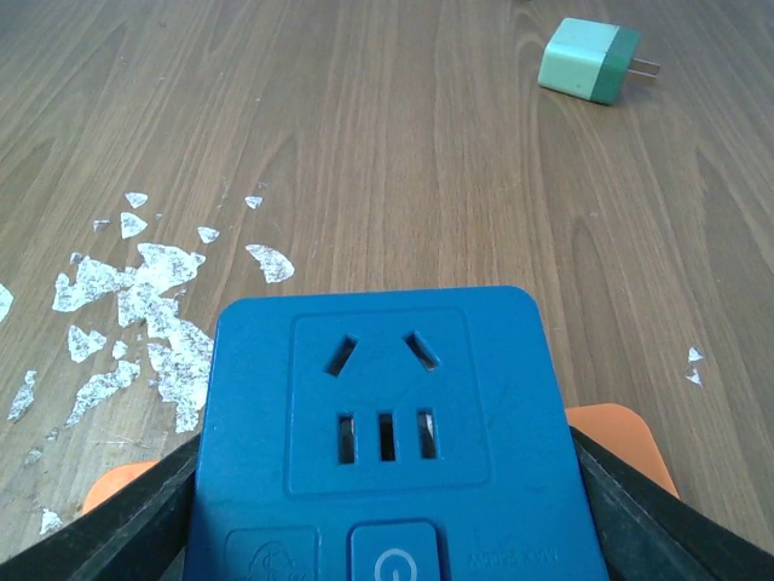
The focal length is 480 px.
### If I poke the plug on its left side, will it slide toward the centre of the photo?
No.

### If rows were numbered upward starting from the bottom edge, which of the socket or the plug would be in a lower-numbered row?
The socket.

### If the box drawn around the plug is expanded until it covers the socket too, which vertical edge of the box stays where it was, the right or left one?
Right.

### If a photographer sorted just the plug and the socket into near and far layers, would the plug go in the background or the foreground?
The background.

